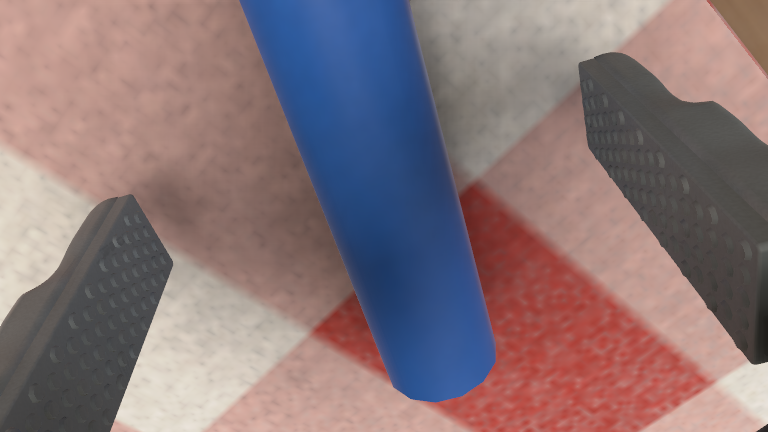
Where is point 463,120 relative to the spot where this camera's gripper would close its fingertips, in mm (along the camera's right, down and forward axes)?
(27, -15, 19)

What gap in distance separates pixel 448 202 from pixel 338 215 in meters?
0.026

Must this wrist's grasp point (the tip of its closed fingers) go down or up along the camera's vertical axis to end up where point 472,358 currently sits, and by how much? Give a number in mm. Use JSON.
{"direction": "down", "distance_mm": 49}

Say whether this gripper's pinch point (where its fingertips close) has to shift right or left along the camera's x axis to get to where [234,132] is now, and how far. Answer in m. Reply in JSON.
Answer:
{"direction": "left", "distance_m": 0.034}

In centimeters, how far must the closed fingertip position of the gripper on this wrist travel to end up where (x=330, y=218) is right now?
1.4

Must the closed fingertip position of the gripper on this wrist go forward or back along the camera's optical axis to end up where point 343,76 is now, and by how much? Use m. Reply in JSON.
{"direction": "back", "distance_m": 0.024}

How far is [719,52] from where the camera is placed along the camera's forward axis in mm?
160

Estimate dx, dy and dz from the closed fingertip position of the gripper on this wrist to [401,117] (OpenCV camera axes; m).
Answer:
(0.009, -0.010, -0.016)

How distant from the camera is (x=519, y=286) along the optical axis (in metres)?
0.197

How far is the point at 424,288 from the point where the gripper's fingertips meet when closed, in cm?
3.3

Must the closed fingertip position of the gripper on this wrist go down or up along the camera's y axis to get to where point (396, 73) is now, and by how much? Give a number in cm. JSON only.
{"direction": "up", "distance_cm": 1.8}

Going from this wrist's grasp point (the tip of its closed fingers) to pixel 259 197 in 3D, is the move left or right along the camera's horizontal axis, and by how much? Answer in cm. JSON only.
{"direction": "left", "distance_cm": 2.9}

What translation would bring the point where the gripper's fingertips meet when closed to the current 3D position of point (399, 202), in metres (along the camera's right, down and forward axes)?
(0.009, 0.008, -0.008)

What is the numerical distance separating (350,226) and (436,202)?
21 mm

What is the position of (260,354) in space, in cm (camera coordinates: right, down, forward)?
(-4.1, 4.6, 20.5)

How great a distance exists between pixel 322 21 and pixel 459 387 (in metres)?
0.105

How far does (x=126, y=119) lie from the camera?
0.159 m

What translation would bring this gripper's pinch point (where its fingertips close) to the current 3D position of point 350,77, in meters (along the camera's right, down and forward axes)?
(-0.001, -0.017, -0.023)

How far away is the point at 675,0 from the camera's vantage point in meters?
0.152

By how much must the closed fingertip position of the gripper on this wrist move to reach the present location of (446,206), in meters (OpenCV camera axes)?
(0.020, 0.008, 0.002)
